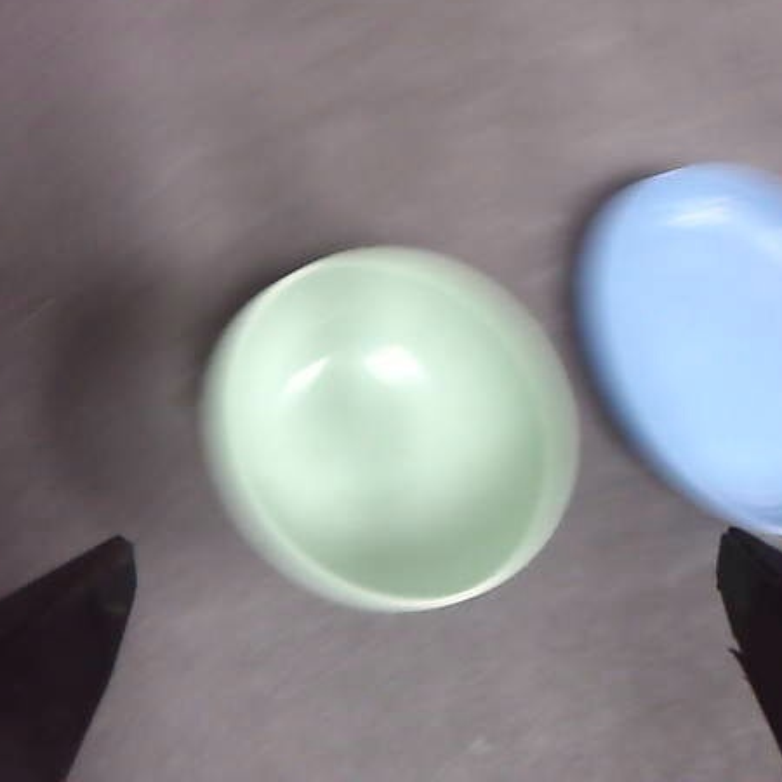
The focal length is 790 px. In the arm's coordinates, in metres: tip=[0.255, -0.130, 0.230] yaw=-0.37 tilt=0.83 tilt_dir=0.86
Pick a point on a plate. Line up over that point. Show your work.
Plate: at (753, 350)
Where the gripper would land: (253, 648)
Gap right in the image ≈ 0.246 m
Gap up in the image ≈ 0.151 m
Image right, in the arm's axes = (cos(yaw), sin(yaw)) = (cos(-0.37), sin(-0.37)) = (0.932, -0.362)
Image up, in the arm's axes = (-sin(yaw), cos(yaw)) = (0.362, 0.932)
Move = gap right × image right + gap up × image up = 0.246 × (0.932, -0.362) + 0.151 × (0.362, 0.932) = (0.284, 0.052) m
New position = tip + move = (0.255, -0.130) + (0.284, 0.052) = (0.539, -0.078) m
Distance to move = √(0.284² + 0.052²) = 0.289 m
Lined up before moving (within 0.02 m)? 0.289 ≥ 0.02, so no
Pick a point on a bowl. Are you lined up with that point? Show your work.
Bowl: at (391, 426)
Where the gripper would land: (253, 648)
Gap right in the image ≈ 0.050 m
Gap up in the image ≈ 0.091 m
Image right, in the arm's axes = (cos(yaw), sin(yaw)) = (cos(-0.37), sin(-0.37)) = (0.932, -0.362)
Image up, in the arm's axes = (-sin(yaw), cos(yaw)) = (0.362, 0.932)
Move = gap right × image right + gap up × image up = 0.050 × (0.932, -0.362) + 0.091 × (0.362, 0.932) = (0.080, 0.067) m
New position = tip + move = (0.255, -0.130) + (0.080, 0.067) = (0.335, -0.063) m
Distance to move = √(0.080² + 0.067²) = 0.104 m
Lined up (within 0.02 m)? 0.104 ≥ 0.02, so no
